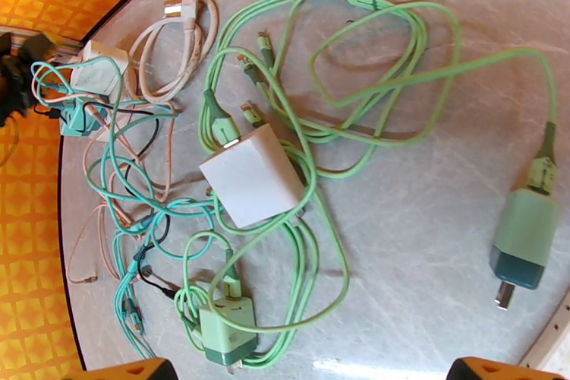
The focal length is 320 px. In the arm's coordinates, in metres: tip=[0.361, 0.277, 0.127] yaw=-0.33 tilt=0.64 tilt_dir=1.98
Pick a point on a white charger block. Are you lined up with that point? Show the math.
White charger block: pixel (252, 180)
Spot straight below the gripper: (399, 285)
Gap right in the picture: about -0.078 m
Gap up in the picture: about 0.066 m
Picture right, in the arm's axes = (cos(yaw), sin(yaw)) = (cos(-0.33), sin(-0.33)) = (0.946, -0.324)
Picture up, in the arm's axes = (-sin(yaw), cos(yaw)) = (0.324, 0.946)
Move = gap right * picture right + gap up * picture up = -0.078 * (0.946, -0.324) + 0.066 * (0.324, 0.946) = (-0.052, 0.088) m
New position = tip + move = (0.361, 0.277) + (-0.052, 0.088) = (0.309, 0.365) m
Distance to move = sqrt((-0.052)^2 + 0.088^2) = 0.102 m
Lined up (within 0.02 m)? 0.102 >= 0.02, so no
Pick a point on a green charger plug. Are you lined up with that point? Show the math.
Green charger plug: pixel (524, 241)
Spot straight below the gripper: (399, 285)
Gap right in the picture: about 0.072 m
Gap up in the picture: about 0.033 m
Picture right, in the arm's axes = (cos(yaw), sin(yaw)) = (cos(-0.33), sin(-0.33)) = (0.946, -0.324)
Picture up, in the arm's axes = (-sin(yaw), cos(yaw)) = (0.324, 0.946)
Move = gap right * picture right + gap up * picture up = 0.072 * (0.946, -0.324) + 0.033 * (0.324, 0.946) = (0.079, 0.008) m
New position = tip + move = (0.361, 0.277) + (0.079, 0.008) = (0.440, 0.285) m
Distance to move = sqrt(0.079^2 + 0.008^2) = 0.079 m
Lined up (within 0.02 m)? 0.079 >= 0.02, so no
